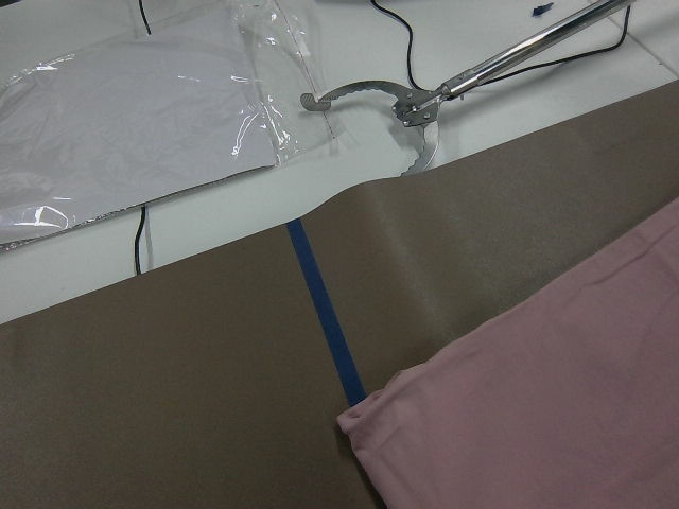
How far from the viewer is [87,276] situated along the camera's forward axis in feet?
1.526

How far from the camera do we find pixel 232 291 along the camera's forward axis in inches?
12.20

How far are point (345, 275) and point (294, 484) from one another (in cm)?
12.0

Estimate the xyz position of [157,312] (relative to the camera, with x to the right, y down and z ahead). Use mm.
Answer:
(-114, 34, 310)

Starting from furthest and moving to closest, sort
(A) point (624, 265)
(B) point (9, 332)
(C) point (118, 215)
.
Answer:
1. (C) point (118, 215)
2. (B) point (9, 332)
3. (A) point (624, 265)

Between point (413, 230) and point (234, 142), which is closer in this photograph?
point (413, 230)

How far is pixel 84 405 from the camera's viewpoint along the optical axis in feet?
0.933

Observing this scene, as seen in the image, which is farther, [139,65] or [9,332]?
[139,65]

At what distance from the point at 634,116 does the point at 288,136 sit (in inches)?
12.62

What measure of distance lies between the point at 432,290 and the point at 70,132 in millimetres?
493

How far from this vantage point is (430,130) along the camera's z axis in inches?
19.29

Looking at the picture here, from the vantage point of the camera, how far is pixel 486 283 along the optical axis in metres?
0.287

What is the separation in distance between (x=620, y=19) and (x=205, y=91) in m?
0.477

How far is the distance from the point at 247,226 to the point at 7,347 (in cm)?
21.8

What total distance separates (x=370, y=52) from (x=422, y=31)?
6.9cm

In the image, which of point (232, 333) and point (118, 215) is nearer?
point (232, 333)

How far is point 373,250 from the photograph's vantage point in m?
0.309

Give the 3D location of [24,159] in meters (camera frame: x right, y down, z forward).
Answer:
(-0.359, -0.111, 0.560)

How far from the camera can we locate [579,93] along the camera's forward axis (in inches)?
19.67

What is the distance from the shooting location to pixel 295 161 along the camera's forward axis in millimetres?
505

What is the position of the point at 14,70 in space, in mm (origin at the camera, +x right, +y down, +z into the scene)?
(-446, -256, 672)

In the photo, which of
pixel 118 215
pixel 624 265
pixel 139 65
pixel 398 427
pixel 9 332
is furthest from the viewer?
pixel 139 65

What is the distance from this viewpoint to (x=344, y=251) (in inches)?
12.28
